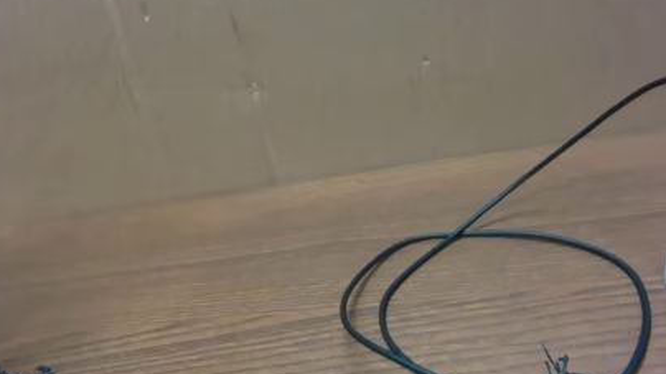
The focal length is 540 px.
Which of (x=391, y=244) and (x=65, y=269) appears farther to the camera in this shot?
(x=65, y=269)

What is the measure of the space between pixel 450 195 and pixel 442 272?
0.126 metres

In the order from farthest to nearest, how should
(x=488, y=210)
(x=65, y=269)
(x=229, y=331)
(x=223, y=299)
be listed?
(x=65, y=269) > (x=488, y=210) > (x=223, y=299) > (x=229, y=331)

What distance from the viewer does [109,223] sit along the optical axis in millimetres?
644

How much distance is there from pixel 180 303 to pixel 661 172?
44.4 centimetres

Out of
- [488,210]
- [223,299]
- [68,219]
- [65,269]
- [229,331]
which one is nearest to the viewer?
[229,331]

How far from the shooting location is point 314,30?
56.8 cm

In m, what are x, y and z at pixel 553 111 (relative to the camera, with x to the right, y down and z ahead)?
(0.229, -0.079, 0.580)

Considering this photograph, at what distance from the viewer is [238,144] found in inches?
24.72

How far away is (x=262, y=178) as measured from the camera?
643mm

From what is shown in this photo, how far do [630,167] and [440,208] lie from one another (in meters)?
0.179

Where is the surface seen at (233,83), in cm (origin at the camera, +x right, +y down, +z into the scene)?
(-11.3, -11.6, 59.8)

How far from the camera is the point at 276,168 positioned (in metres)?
0.637

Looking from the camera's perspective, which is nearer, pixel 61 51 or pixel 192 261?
pixel 192 261

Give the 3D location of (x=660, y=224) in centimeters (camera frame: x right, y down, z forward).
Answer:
(25.1, 3.0, 42.9)

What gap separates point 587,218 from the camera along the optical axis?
18.00 inches

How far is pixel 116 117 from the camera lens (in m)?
0.627

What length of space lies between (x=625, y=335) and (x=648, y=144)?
0.287 meters

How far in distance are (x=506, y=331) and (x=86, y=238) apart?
49.0 centimetres

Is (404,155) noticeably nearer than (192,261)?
No

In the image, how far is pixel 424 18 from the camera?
0.554 meters

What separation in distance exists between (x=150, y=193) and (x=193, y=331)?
0.295 metres

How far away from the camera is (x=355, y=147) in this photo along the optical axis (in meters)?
0.617
